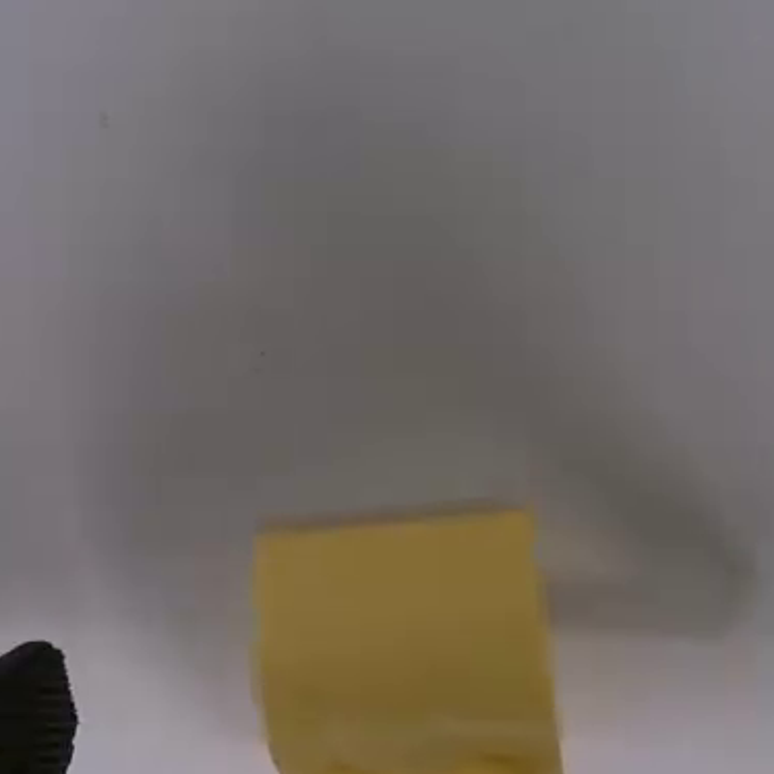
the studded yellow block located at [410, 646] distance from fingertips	1.2 cm
